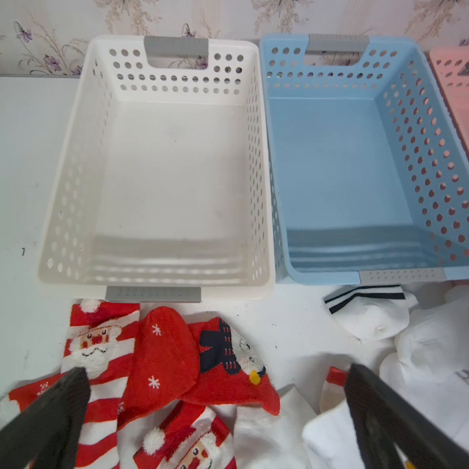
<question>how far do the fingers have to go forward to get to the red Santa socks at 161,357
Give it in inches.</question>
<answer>Around 4.5 inches.</answer>
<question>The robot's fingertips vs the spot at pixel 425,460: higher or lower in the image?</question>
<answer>Higher.</answer>
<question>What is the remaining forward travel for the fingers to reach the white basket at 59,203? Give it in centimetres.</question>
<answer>Around 17.3 centimetres.</answer>
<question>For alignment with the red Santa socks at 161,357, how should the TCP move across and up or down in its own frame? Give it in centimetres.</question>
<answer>Left by 5.6 centimetres, down by 13.1 centimetres.</answer>
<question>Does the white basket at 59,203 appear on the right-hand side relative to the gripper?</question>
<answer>Nope.</answer>
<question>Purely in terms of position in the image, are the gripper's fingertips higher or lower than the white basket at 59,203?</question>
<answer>Lower.</answer>
